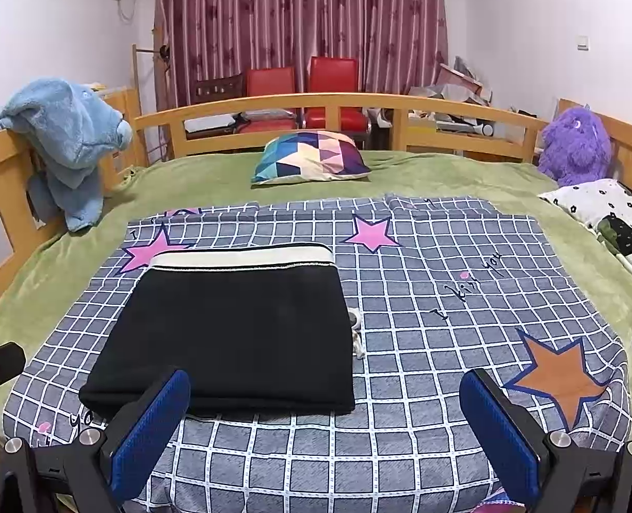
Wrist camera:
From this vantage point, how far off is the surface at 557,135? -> 1.02 m.
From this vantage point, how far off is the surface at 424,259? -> 0.60 m.
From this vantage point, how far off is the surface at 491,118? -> 1.16 m.
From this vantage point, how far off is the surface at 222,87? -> 2.25 m.
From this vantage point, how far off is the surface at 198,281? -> 0.46 m.
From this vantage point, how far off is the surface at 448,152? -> 1.28 m.
